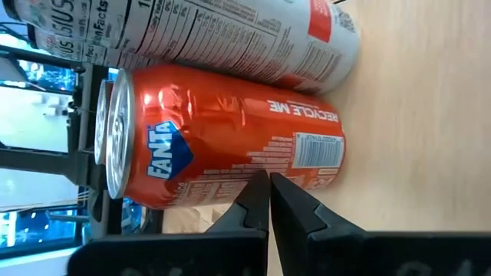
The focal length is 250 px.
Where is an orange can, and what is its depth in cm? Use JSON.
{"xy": [231, 152], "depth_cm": 10.1}
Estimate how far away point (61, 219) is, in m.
2.486
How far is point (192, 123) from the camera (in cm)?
9.2
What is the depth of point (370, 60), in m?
0.147
